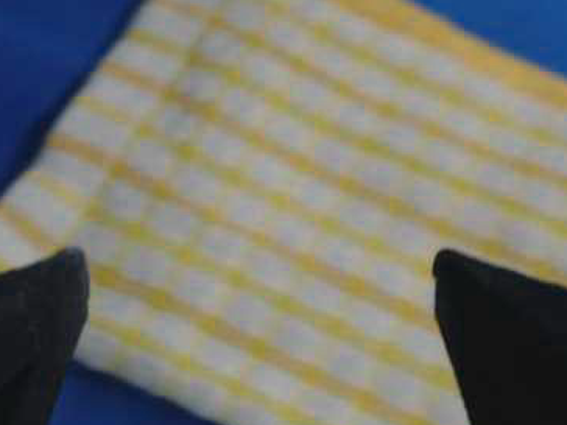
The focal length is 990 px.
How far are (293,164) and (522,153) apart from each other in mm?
65

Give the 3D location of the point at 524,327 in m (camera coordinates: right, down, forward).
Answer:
(0.030, 0.014, 0.124)

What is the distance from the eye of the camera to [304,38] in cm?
28.3

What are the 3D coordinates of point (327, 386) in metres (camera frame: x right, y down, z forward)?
(0.011, 0.043, 0.243)

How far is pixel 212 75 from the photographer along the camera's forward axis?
0.900ft

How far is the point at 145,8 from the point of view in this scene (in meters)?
0.282

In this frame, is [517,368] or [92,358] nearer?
[517,368]

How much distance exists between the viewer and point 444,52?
0.290 meters

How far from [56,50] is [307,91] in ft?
0.232

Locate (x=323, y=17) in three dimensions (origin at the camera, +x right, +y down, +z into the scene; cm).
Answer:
(1.1, -5.6, 28.7)

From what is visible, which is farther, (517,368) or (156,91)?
(156,91)

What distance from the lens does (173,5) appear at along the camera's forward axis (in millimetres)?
282

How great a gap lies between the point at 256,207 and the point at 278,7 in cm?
6.3

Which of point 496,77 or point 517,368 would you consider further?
point 496,77

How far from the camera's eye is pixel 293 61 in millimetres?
280

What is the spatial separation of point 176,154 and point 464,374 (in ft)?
0.441

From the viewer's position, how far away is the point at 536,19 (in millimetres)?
302

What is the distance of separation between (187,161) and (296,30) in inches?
2.05

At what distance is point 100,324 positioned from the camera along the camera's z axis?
0.790 ft

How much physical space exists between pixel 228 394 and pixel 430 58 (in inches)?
4.56

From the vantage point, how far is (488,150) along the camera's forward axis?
0.279 meters
